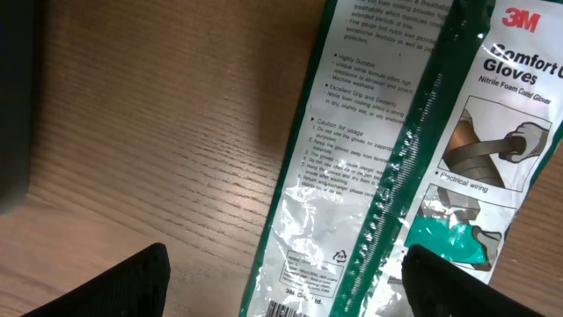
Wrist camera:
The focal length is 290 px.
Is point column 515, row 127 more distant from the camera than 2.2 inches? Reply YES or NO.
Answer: YES
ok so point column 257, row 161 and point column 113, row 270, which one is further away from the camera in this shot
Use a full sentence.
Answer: Between point column 257, row 161 and point column 113, row 270, the greater distance from the camera belongs to point column 257, row 161.
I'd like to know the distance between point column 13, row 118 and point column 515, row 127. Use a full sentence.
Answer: The distance separating point column 13, row 118 and point column 515, row 127 is roughly 10.5 inches.
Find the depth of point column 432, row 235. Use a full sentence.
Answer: From where the picture was taken, point column 432, row 235 is about 6.1 inches away.
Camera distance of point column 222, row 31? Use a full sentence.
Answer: The depth of point column 222, row 31 is 6.1 inches.
